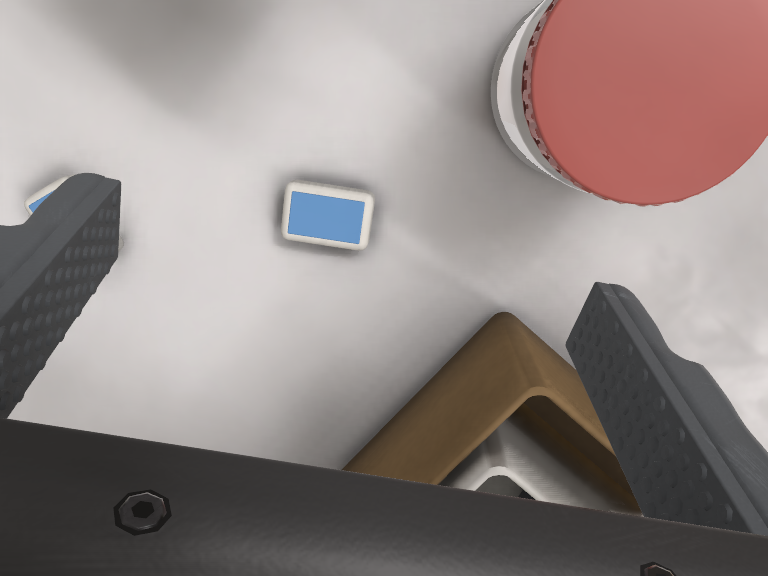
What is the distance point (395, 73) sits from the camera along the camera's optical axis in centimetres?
29.6

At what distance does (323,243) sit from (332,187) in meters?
0.027

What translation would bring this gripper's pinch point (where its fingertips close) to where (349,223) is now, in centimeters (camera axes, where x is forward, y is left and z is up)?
(14.5, 1.1, 2.5)

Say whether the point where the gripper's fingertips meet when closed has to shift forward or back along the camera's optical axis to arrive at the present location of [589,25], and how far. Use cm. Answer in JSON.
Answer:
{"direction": "forward", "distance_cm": 4.3}

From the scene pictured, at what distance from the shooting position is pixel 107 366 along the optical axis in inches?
13.41

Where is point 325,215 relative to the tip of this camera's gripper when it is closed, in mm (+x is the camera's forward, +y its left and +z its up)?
(145, 22, 29)

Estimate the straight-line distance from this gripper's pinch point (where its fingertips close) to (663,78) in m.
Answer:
0.119

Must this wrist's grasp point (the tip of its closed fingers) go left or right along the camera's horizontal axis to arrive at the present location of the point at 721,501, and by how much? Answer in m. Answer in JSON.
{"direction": "right", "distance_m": 0.058}

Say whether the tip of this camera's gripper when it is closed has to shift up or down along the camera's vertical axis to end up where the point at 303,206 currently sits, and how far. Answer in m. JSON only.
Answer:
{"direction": "up", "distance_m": 0.033}

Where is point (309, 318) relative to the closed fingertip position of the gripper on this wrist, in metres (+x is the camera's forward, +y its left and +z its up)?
(0.177, 0.033, -0.020)

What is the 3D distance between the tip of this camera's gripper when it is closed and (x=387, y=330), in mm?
179

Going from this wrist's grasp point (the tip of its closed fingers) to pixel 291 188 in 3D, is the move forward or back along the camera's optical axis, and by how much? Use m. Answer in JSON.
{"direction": "forward", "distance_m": 0.144}

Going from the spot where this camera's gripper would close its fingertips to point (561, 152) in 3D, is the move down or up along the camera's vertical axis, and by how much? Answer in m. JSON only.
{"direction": "up", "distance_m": 0.039}

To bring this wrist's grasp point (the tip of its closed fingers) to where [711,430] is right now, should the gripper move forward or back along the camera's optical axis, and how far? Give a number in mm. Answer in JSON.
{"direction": "back", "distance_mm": 41}

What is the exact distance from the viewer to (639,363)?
0.427ft

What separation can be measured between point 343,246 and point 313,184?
0.032m

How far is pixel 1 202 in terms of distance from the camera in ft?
1.048

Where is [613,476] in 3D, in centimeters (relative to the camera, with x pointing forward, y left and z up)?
(34.3, -12.3, -10.1)

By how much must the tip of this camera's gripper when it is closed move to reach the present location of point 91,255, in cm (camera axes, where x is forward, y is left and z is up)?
(-2.5, 5.3, 0.2)

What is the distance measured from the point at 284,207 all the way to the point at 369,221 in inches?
1.58
